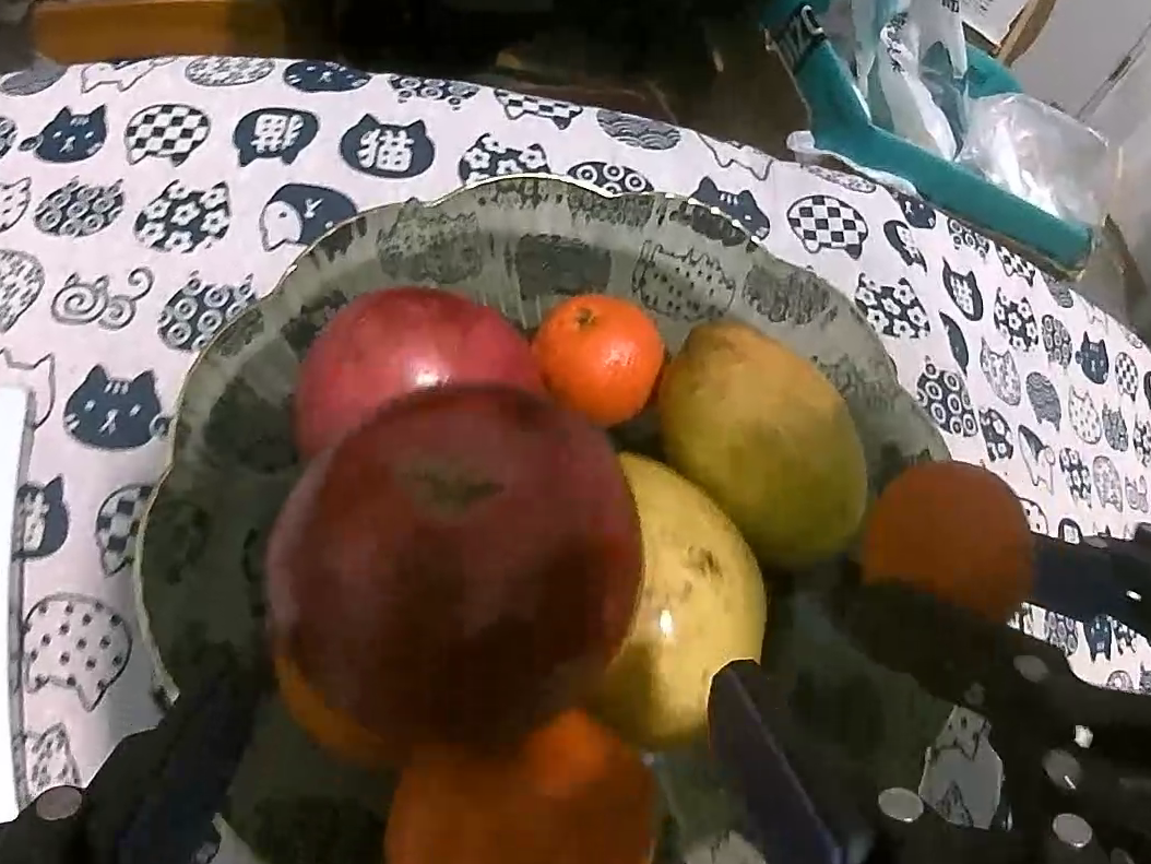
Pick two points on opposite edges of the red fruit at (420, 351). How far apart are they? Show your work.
Physical size ≈ 5.8 cm
Edge pixels: (297, 387), (512, 325)
Apparent size = √((512 − 297)² + (387 − 325)²) = 224 px
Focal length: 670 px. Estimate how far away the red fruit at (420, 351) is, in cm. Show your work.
Depth = focal length × physical size ÷ apparent size = 670 × 5.8 ÷ 224 = 17.3 cm
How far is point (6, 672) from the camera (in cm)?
16.9
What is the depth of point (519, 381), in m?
0.17
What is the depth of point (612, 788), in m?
0.13
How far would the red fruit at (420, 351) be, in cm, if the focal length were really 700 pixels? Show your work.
Depth = focal length × physical size ÷ apparent size = 700 × 5.8 ÷ 224 = 18.1 cm
